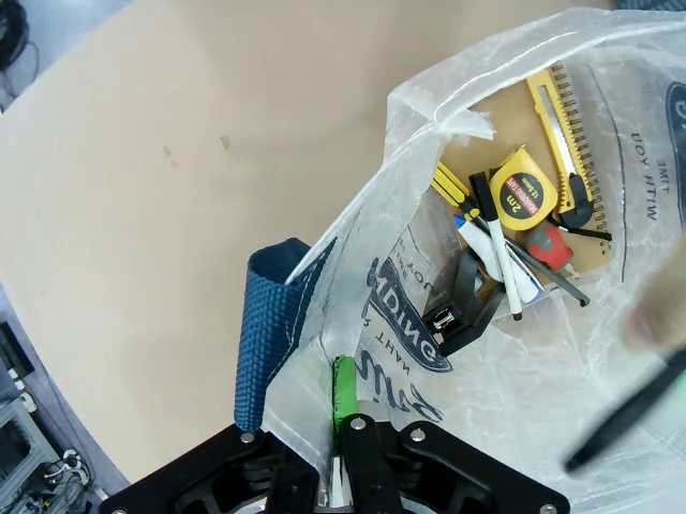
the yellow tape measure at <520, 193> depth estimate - 29 centimetres
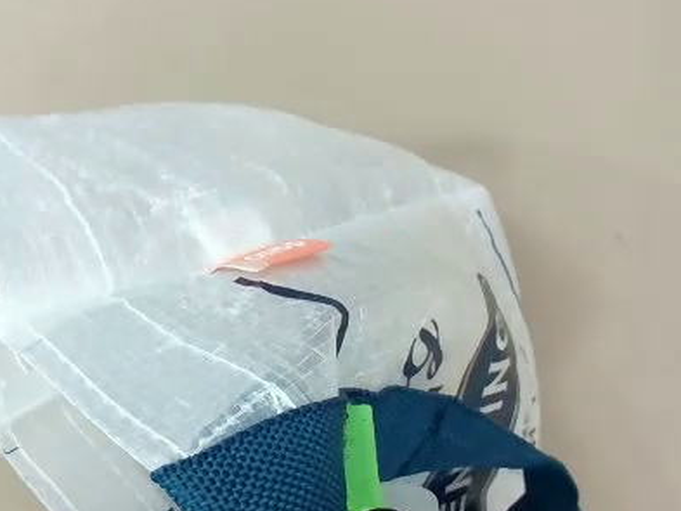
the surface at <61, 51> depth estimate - 41 centimetres
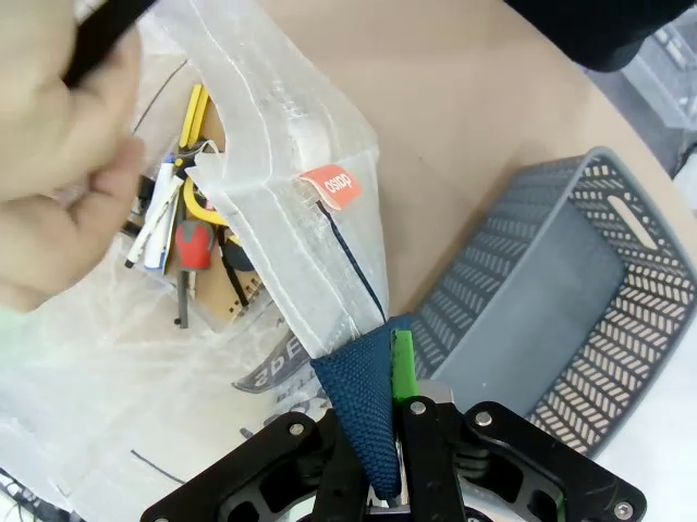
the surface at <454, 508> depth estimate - 6 centimetres
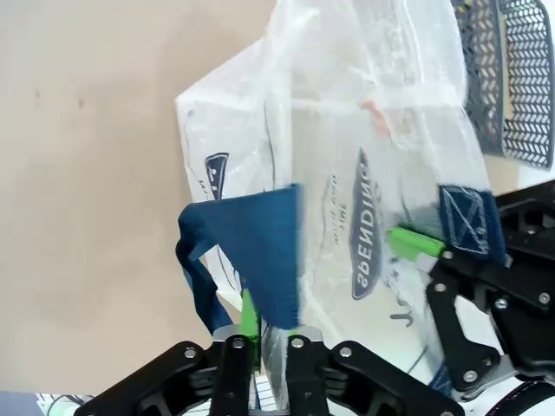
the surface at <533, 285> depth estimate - 10 centimetres
